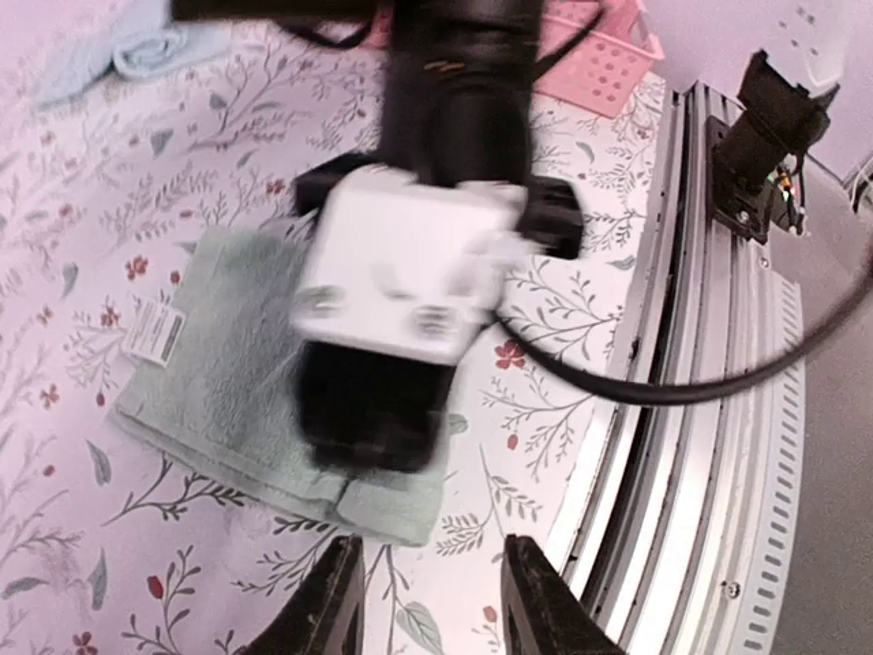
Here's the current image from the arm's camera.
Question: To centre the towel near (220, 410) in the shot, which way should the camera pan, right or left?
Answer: left

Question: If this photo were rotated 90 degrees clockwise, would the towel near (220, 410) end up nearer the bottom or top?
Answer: top

